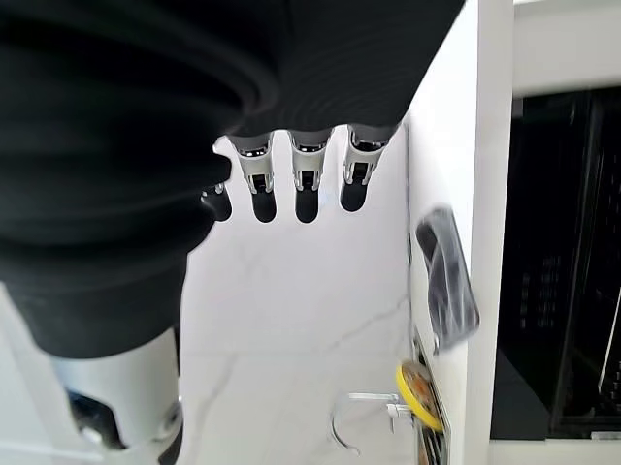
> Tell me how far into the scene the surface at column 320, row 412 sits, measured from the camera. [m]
0.96
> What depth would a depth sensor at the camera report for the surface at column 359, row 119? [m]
0.10
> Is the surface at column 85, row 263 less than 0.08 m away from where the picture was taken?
Yes.
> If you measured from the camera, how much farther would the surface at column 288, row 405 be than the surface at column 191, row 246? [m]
0.89
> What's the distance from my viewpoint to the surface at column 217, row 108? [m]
0.06
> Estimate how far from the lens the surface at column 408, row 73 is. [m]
0.08
